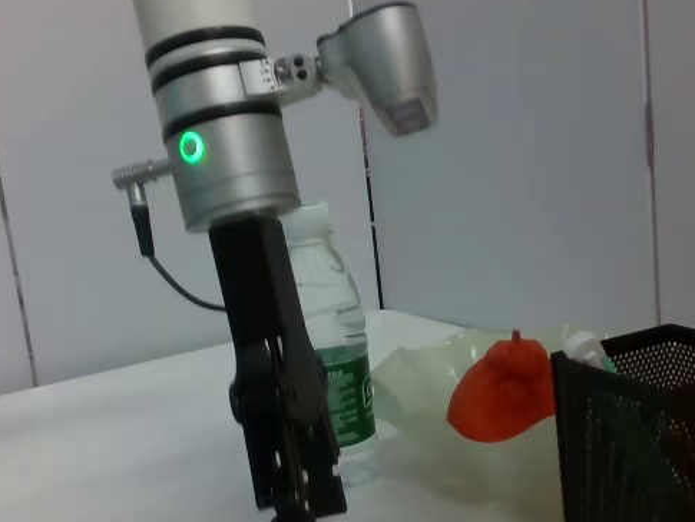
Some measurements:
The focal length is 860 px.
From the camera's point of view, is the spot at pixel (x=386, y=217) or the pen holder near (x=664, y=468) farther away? The spot at pixel (x=386, y=217)
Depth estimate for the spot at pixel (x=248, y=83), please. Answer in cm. About 37.8cm
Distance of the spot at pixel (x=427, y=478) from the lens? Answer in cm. About 55.0cm
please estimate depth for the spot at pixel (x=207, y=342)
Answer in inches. About 38.1in
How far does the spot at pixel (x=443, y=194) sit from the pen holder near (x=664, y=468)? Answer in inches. About 23.0in
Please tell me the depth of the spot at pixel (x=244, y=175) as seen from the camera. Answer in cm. About 37.4cm
